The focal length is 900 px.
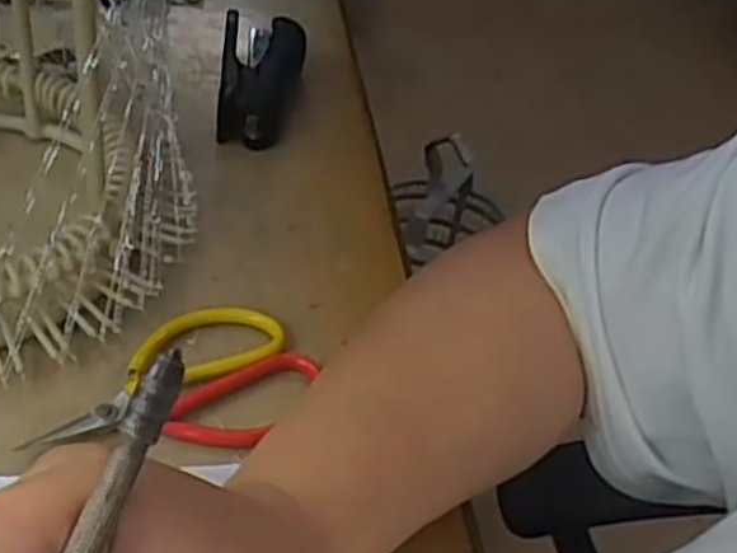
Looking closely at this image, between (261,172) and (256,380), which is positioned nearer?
(256,380)

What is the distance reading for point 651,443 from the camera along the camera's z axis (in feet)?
1.19

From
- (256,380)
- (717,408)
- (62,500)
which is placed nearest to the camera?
(62,500)

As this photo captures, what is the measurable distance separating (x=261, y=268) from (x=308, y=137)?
0.426 feet

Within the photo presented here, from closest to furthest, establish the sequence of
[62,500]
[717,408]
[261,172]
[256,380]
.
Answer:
[62,500], [717,408], [256,380], [261,172]

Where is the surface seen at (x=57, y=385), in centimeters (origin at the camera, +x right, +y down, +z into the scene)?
(-13.2, 4.6, 36.3)

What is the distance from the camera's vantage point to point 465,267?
36.8 cm

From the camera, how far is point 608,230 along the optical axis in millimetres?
355

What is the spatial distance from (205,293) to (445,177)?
712 mm

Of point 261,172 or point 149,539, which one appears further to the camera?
point 261,172

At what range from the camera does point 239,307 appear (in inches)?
16.05

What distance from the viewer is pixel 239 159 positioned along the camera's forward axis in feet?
1.70

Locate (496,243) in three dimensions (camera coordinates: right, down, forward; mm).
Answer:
(49, -13, 380)

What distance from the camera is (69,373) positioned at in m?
0.37

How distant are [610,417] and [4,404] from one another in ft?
0.79

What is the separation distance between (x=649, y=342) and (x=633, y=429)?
0.132 ft

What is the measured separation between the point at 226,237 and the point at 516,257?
6.14 inches

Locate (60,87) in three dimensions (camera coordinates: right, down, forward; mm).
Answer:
(-169, -104, 479)

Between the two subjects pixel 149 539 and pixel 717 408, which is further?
pixel 717 408

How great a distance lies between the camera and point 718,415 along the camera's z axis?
332 millimetres

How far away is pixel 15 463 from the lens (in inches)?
12.83

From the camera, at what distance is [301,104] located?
57.2 cm

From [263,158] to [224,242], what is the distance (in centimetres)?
8.6
